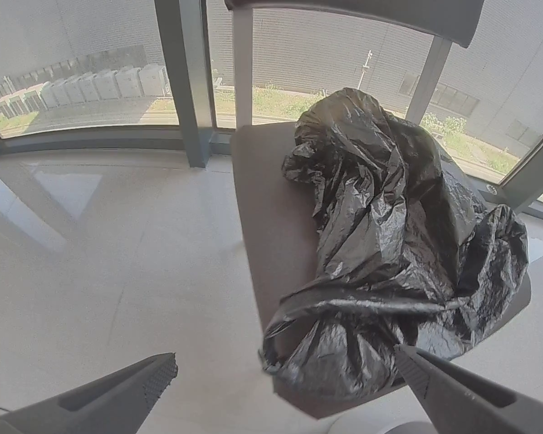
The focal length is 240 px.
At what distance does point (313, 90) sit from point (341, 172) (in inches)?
27.51

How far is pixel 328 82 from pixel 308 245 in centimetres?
72.8

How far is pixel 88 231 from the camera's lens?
70.8 centimetres

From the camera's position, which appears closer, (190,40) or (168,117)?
(190,40)

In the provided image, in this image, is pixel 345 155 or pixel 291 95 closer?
pixel 345 155

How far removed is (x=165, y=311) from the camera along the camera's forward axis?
583mm

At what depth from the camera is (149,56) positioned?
2.308ft

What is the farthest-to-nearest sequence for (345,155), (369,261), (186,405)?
1. (186,405)
2. (345,155)
3. (369,261)

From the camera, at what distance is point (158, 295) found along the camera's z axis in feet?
1.996

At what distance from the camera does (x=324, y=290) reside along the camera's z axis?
0.158m

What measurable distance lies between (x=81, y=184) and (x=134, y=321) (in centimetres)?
65.4

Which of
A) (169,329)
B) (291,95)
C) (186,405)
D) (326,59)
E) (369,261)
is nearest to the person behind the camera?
(369,261)

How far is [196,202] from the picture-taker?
802mm

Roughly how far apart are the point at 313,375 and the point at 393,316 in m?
0.075

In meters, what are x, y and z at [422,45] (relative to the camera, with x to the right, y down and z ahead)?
(0.463, -0.549, 0.564)

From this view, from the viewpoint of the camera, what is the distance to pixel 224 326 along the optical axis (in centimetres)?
57.6

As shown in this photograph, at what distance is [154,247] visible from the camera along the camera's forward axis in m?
0.696

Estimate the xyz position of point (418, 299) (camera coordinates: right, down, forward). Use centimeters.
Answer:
(11.6, 6.3, 15.8)

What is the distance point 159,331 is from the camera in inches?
21.64

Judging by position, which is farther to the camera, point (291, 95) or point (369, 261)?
point (291, 95)

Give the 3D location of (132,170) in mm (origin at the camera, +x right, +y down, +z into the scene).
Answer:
(-565, -196, 876)

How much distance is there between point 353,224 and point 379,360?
107 mm

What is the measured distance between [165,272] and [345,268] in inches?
24.53
